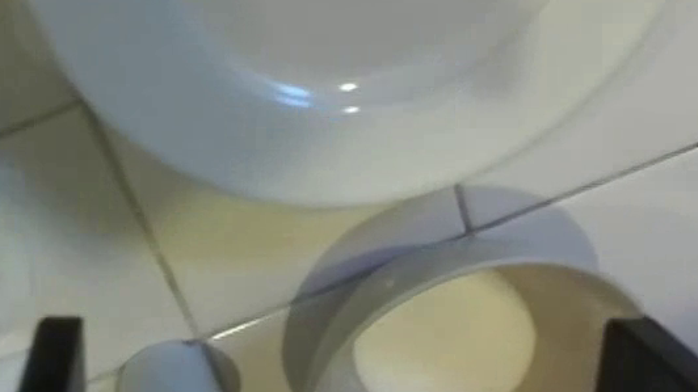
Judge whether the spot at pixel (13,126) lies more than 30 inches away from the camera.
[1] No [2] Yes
[1]
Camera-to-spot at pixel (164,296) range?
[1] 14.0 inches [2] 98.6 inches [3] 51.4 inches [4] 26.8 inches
[1]
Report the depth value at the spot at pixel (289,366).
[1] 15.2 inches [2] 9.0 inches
[1]
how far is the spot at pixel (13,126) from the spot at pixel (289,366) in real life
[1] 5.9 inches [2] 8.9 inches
[1]
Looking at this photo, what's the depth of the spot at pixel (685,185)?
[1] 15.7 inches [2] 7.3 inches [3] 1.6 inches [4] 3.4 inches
[1]
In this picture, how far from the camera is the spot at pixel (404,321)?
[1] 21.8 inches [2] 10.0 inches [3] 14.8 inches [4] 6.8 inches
[3]
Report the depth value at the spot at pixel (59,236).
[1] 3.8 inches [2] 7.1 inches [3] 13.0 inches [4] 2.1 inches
[3]
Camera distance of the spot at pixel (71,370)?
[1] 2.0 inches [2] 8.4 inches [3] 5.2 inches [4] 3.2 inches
[3]
